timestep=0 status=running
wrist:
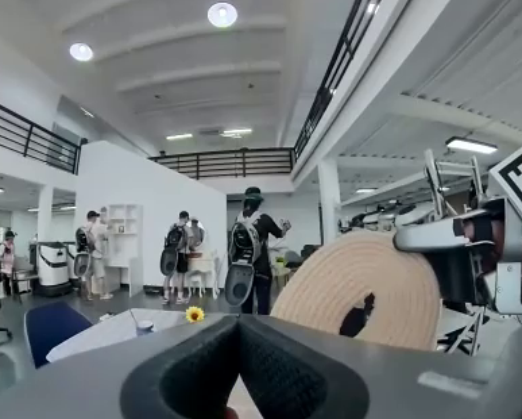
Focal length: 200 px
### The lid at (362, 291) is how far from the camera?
0.7 ft

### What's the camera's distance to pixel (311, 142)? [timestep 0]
11.4 ft

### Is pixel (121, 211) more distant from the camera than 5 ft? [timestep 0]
yes

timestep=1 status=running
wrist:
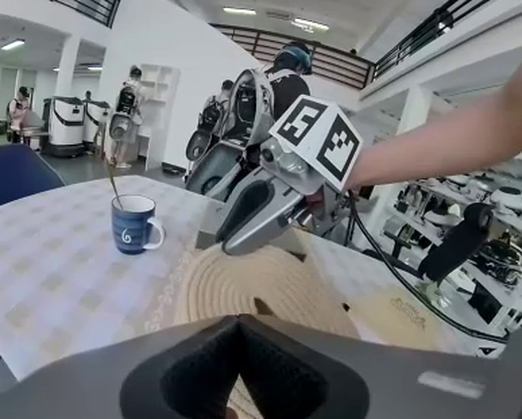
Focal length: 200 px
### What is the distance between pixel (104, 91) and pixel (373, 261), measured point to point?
16.6 ft

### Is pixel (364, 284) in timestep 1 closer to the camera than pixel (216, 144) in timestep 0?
yes

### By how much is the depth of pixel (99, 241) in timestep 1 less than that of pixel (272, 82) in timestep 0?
19.5 ft

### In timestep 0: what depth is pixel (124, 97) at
18.7 ft

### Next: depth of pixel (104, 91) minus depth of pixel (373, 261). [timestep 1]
8.2 ft

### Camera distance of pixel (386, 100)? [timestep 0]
5.7 ft

